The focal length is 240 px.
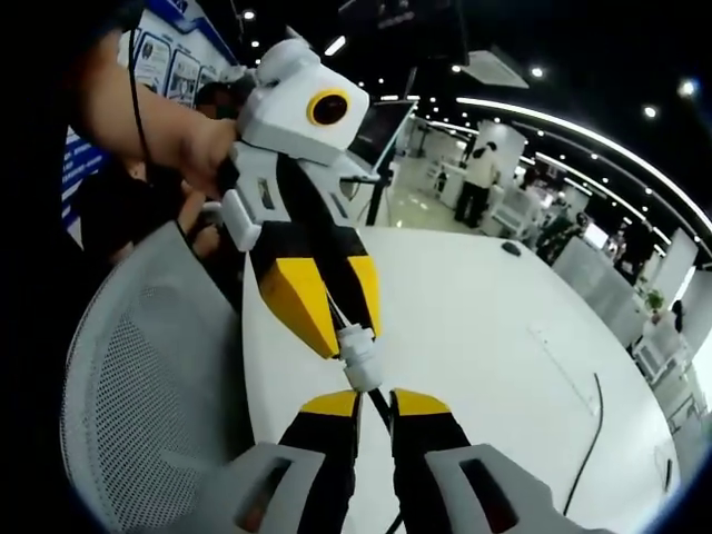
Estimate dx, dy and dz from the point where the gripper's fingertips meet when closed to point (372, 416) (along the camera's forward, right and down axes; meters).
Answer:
(0.117, 0.003, 0.103)

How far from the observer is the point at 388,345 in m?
0.34

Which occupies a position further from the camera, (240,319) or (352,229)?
(240,319)

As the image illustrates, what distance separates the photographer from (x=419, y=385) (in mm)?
292

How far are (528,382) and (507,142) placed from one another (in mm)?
5783

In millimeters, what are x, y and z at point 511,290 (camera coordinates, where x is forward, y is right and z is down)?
(574, 407, 39)

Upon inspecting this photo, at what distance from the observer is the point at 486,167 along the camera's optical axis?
278.5cm

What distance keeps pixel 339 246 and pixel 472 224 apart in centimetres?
369.3

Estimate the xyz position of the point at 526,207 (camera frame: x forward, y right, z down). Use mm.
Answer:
(2273, 1932, -839)

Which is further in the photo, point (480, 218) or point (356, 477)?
point (480, 218)

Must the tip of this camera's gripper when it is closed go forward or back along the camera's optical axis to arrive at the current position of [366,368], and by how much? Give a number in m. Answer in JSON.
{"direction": "back", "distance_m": 0.026}

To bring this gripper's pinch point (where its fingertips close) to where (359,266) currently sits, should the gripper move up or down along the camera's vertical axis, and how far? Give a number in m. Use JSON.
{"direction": "up", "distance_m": 0.067}

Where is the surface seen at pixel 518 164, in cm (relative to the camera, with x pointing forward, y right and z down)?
(421.0, 357.8, -265.3)

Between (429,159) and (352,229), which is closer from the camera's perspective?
(352,229)

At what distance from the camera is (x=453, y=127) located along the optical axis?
477.6 cm

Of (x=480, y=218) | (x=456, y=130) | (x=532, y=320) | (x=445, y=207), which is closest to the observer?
(x=532, y=320)

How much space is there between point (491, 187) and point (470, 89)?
8.727ft

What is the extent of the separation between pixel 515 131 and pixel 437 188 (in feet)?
8.74

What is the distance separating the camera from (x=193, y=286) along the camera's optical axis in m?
0.25

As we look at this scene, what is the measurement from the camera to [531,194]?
219.8 cm

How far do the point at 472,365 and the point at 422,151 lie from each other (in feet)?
19.04

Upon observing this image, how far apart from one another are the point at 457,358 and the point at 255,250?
0.35 meters

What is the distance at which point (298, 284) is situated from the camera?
0.310 feet

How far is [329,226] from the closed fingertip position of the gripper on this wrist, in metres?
0.09

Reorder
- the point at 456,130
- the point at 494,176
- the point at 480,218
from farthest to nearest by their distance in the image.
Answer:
the point at 456,130 → the point at 480,218 → the point at 494,176

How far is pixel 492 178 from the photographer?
2838 mm

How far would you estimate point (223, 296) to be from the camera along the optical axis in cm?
31.9
